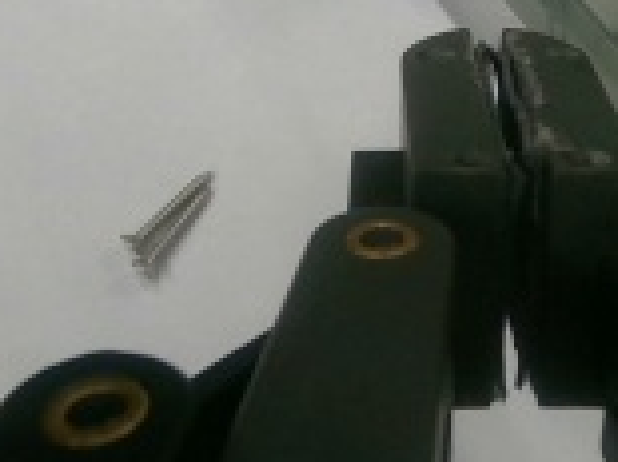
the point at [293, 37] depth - 212 mm
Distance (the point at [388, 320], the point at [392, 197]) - 24 mm
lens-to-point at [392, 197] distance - 88 mm
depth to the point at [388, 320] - 66 mm
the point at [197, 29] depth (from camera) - 220 mm
